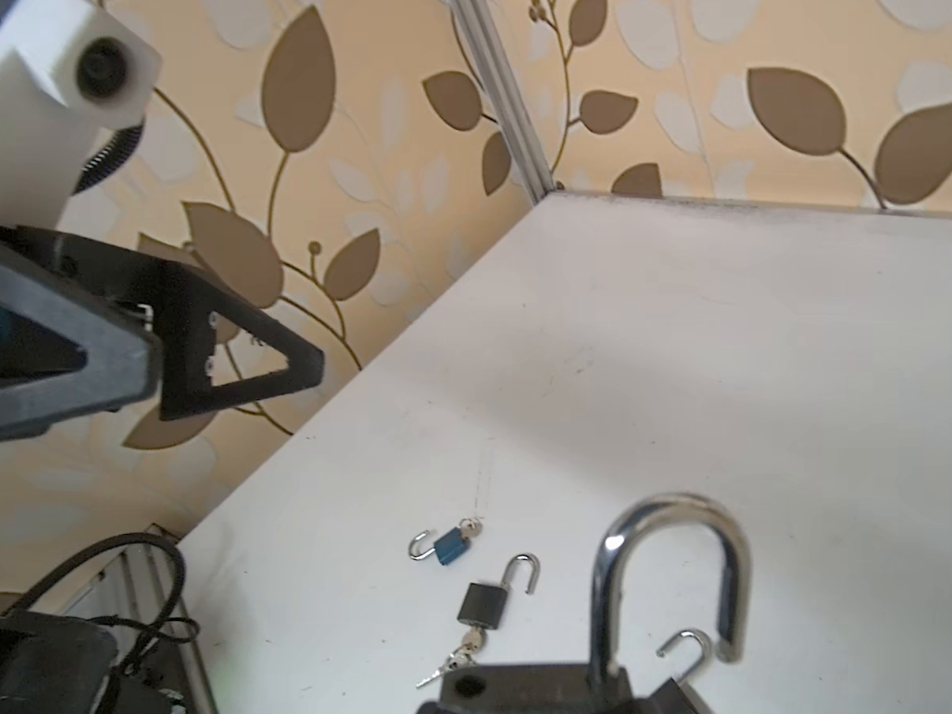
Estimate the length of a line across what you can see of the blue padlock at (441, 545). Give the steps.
Actual span ~ 6.4 cm
Edges: (409, 555), (475, 536)
Span in the image = sqrt((475 - 409)**2 + (555 - 536)**2) = 69 px
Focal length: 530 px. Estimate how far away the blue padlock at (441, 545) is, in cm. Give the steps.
Distance = focal length * actual span / span in the image = 530 * 6.4 / 69 = 49.2 cm
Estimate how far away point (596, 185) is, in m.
0.81
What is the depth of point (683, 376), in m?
0.48
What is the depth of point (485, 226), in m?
0.87
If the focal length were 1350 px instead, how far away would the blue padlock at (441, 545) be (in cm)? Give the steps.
Distance = focal length * actual span / span in the image = 1350 * 6.4 / 69 = 125.2 cm
